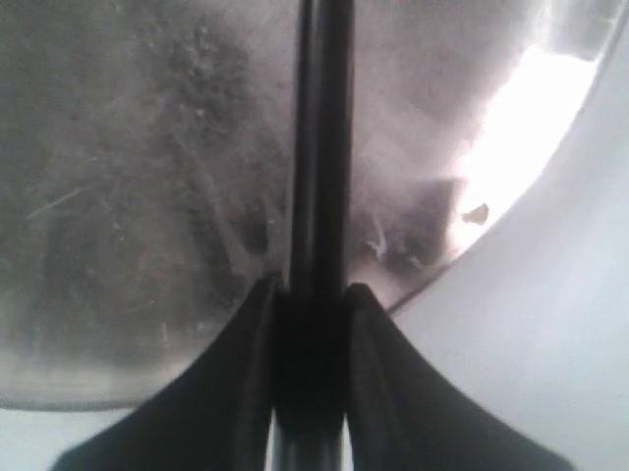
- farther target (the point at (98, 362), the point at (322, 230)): the point at (98, 362)
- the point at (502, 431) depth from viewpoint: 64 mm
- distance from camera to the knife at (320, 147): 109 mm
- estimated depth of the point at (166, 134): 119 mm
